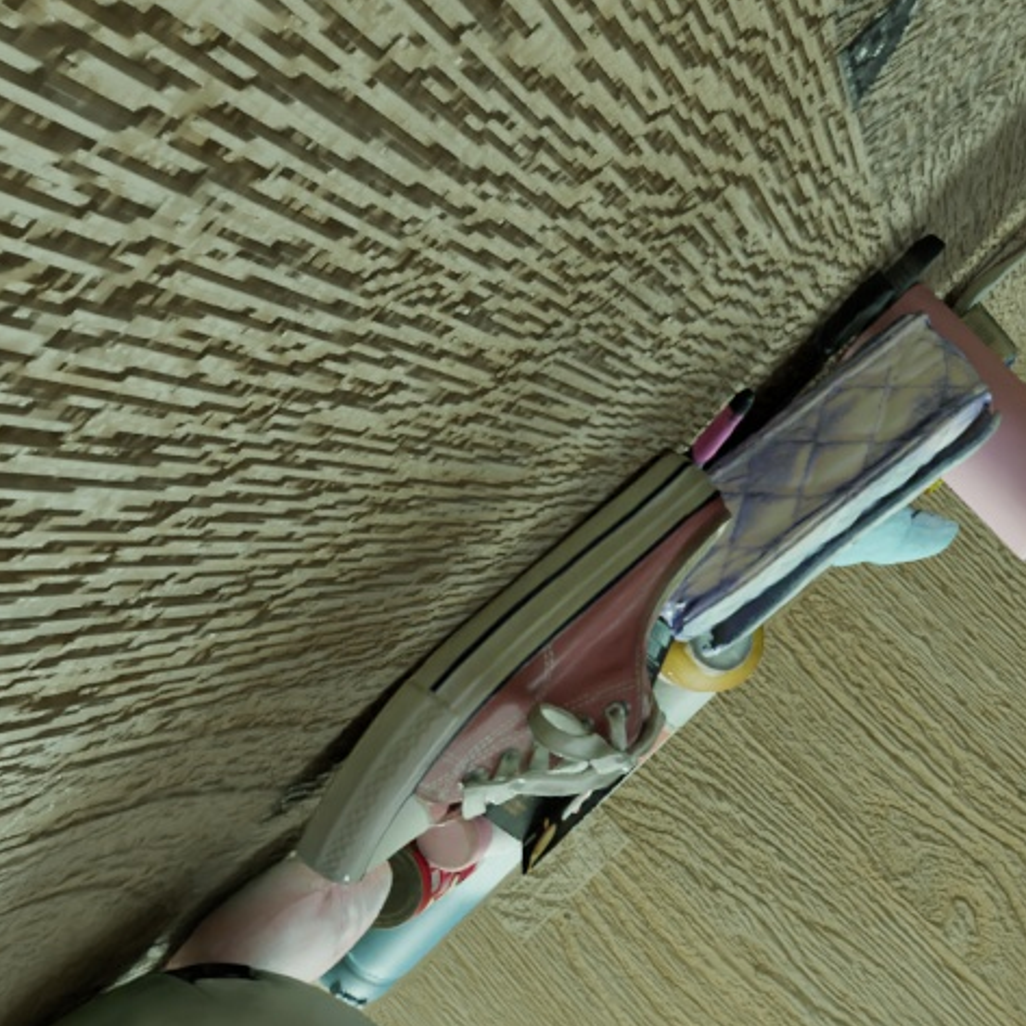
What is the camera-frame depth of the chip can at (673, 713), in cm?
145.8
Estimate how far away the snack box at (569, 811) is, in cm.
110.6
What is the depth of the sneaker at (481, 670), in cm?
84.0
